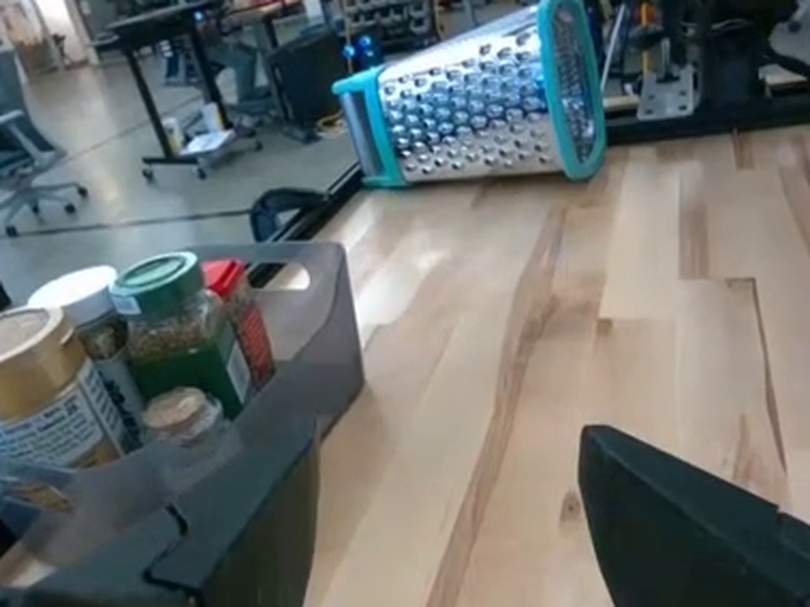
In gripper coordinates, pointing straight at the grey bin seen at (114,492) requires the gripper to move down.
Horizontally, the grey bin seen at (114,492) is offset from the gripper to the left.
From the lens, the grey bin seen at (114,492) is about 27 cm away.
